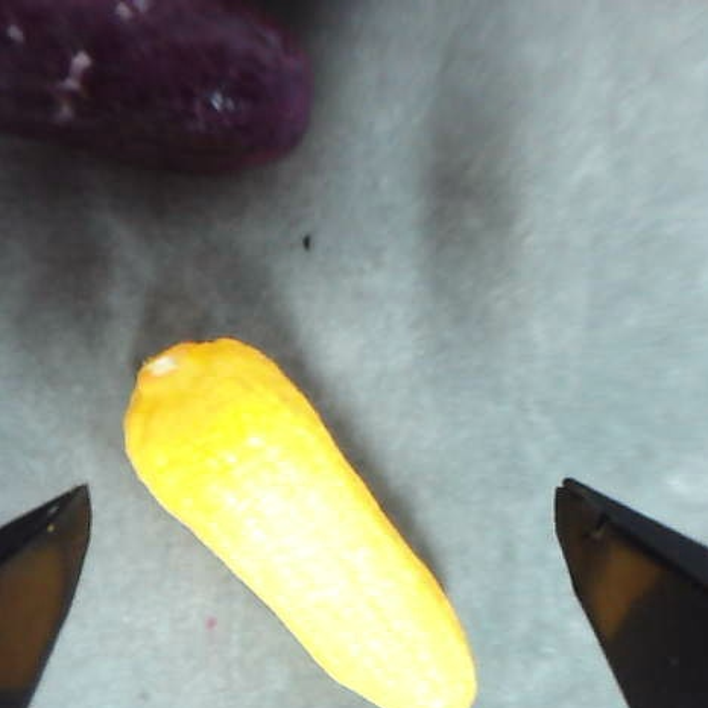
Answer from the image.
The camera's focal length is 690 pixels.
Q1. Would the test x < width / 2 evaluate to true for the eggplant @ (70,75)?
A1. yes

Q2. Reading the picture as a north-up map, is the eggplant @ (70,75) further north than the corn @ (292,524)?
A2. yes

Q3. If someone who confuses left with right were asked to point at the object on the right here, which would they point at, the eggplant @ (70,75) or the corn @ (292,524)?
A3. the eggplant

